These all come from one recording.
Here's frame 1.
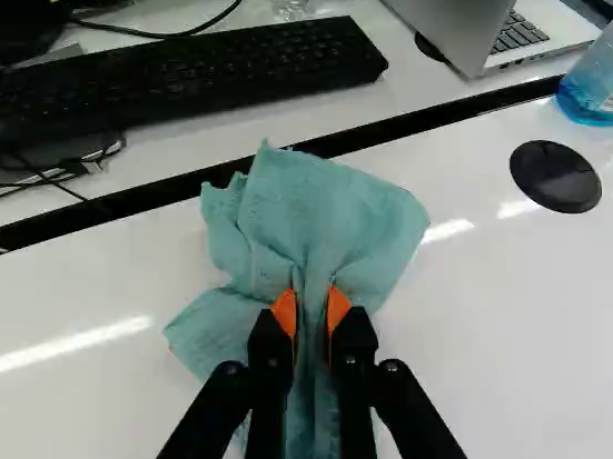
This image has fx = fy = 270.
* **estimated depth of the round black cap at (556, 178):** 26.1 centimeters
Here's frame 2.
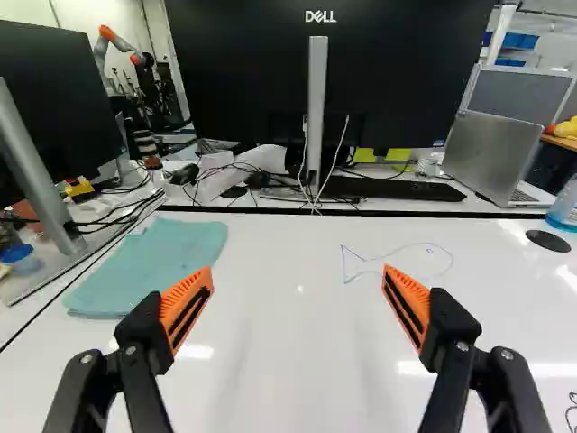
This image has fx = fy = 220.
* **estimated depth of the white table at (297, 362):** 28.8 centimeters
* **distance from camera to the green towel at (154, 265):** 41.1 centimeters
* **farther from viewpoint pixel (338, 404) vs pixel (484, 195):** pixel (484, 195)
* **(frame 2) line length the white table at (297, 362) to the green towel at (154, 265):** 31.9 centimeters
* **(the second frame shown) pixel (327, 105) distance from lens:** 59.6 centimeters
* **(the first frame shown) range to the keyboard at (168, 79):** 28.2 centimeters
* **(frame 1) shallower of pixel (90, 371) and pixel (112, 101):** pixel (90, 371)
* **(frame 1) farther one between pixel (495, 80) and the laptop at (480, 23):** pixel (495, 80)
